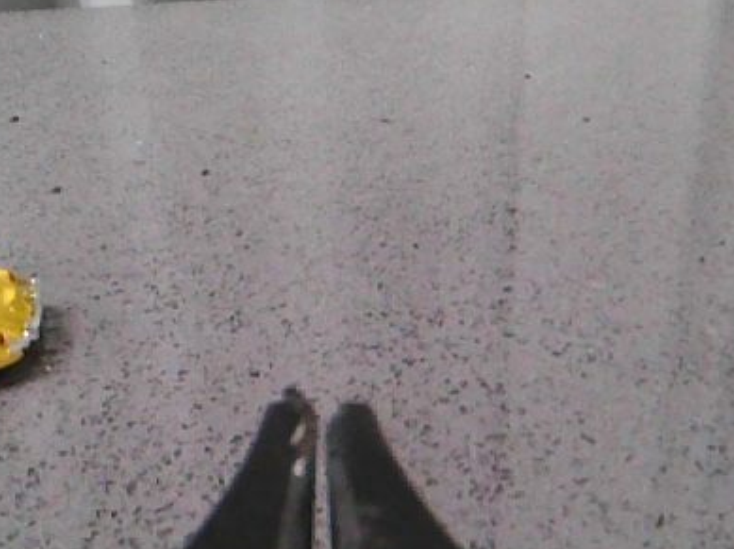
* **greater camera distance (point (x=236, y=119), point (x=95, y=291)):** point (x=236, y=119)
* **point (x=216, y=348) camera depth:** 272 millimeters
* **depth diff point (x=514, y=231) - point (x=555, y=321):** 50 millimeters
